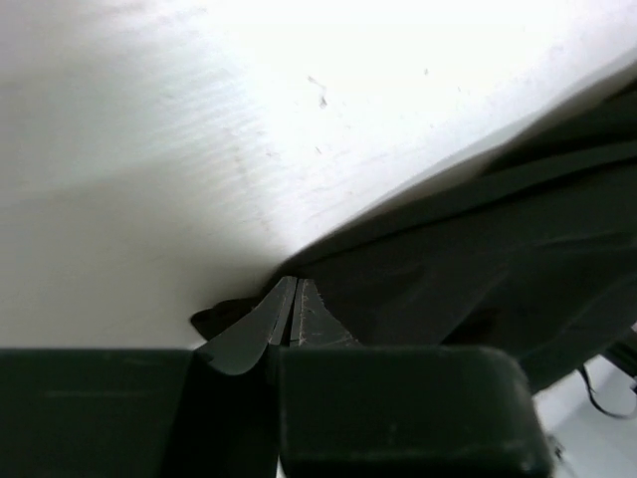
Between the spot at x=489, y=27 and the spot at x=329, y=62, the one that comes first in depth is the spot at x=329, y=62.
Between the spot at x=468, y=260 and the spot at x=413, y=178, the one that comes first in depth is the spot at x=413, y=178.
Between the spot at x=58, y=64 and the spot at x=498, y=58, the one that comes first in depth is the spot at x=58, y=64.
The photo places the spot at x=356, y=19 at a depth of 109 mm.
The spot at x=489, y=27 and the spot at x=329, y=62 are 66 mm apart.
